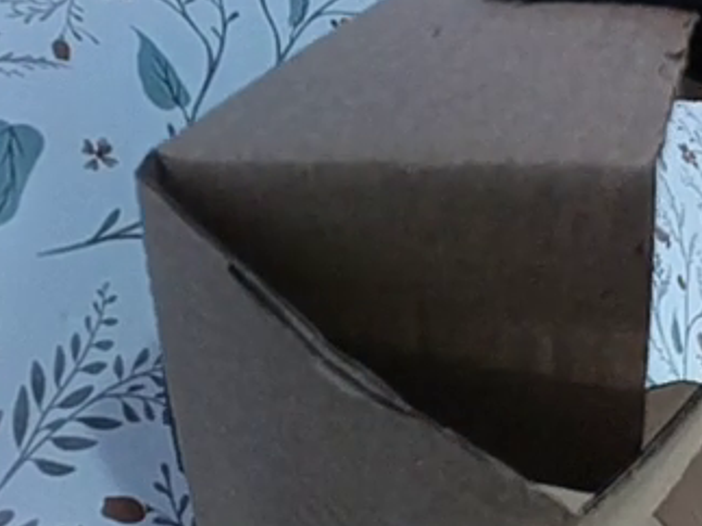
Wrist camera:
How far back from the lens is the spot at (79, 246)? (in m) Leave out the unit.
0.173
How far back from the lens is the spot at (522, 131)? (in m) Leave out the unit.
0.070
How far is the spot at (466, 466) from where the picture was taken? (in m) Leave out the unit.
0.067
Depth to the spot at (383, 509), please. (in m) Leave out the unit.
0.081
depth of the spot at (685, 207)
(in m) Leave out the unit.
0.364
Please determine how far apart the spot at (129, 257) and the spot at (383, 509) are. (in m) Leave out the unit.
0.119
Work out how far the spot at (129, 257) is from the camera's viewpoint. (in m) Leave out the unit.
0.180
